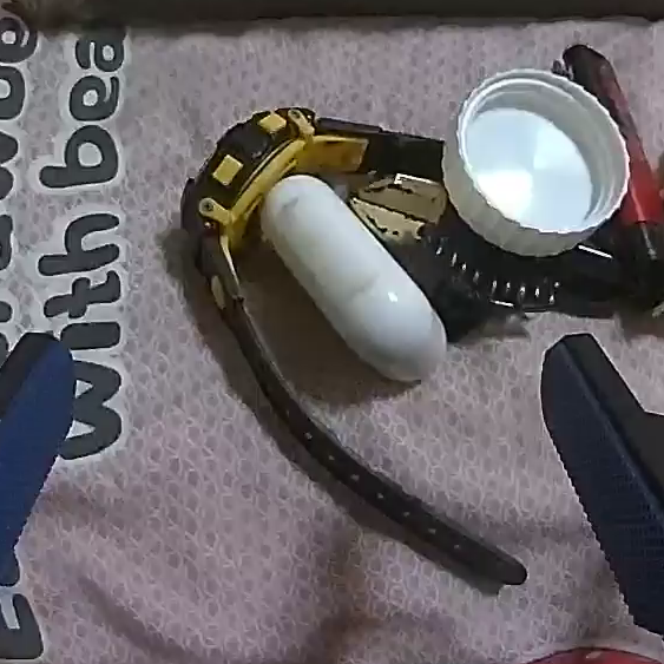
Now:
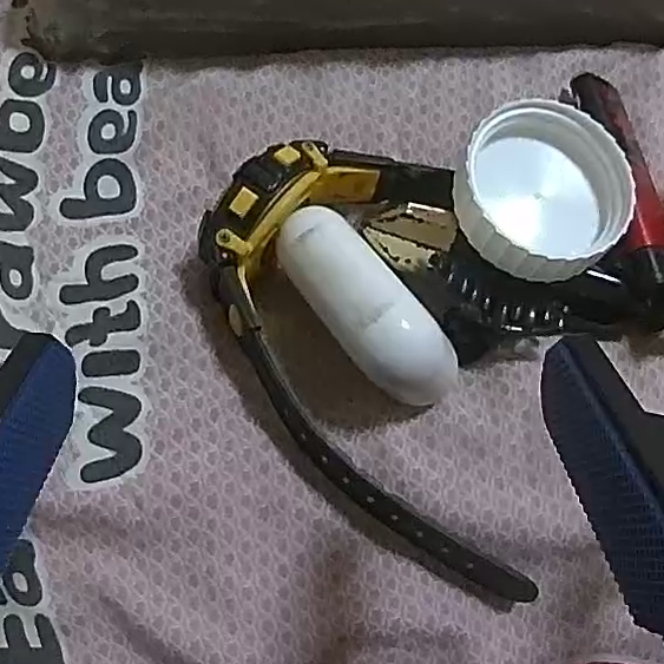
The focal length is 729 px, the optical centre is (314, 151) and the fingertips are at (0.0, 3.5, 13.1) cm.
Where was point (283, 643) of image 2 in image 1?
[265, 626]
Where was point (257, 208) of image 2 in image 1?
[241, 176]
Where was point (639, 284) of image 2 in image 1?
[632, 261]
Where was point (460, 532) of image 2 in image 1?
[447, 512]
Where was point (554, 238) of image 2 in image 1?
[546, 212]
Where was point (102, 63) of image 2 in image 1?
[84, 28]
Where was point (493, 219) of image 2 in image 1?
[484, 191]
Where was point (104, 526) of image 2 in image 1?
[82, 504]
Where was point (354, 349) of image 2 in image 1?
[340, 323]
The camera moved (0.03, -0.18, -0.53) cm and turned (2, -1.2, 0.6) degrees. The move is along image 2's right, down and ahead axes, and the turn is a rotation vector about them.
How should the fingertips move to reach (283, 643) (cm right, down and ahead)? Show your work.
Match in image 1: (265, 626)
Lens distortion: too large to triangulate
Depth ≈ 14.9 cm
Right of the camera ≈ -0.8 cm
Down from the camera ≈ 12.0 cm
Offset = (right, down, depth) - fingertips = (-0.8, 12.0, 14.9) - (0.0, 3.5, 13.1) = (-0.8, 8.5, 1.8) cm
Between the fingers? no
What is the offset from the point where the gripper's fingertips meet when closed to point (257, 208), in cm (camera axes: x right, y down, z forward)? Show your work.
Match in image 1: (241, 176)
Lens distortion: small
Without the rotation = (241, 176) rotated by (-2, 1.2, -0.6) degrees = (257, 202)
Shift in y = 202 - 208 = -6 px, too small to triangulate
Depth ≈ 18.7 cm
Right of the camera = (x - centre x) * depth / focal length = (257 - 314) * 18.7 / 729 = -1.5 cm
Down from the camera = (y - centre y) * depth / focal length = (208 - 151) * 18.7 / 729 = 1.5 cm
Offset = (right, down, depth) - fingertips = (-1.5, 1.5, 18.7) - (0.0, 3.5, 13.1) = (-1.5, -2.0, 5.6) cm
Between the fingers? no
